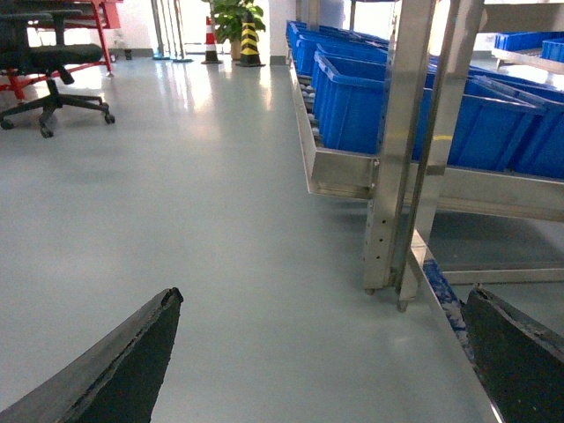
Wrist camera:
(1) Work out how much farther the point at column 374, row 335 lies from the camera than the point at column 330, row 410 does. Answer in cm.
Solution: About 15.3 centimeters.
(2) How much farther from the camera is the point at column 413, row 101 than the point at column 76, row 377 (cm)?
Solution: About 58.4 centimeters.
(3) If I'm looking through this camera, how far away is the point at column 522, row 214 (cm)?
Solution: About 85.4 centimeters.
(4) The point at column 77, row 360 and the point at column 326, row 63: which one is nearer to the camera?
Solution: The point at column 77, row 360.
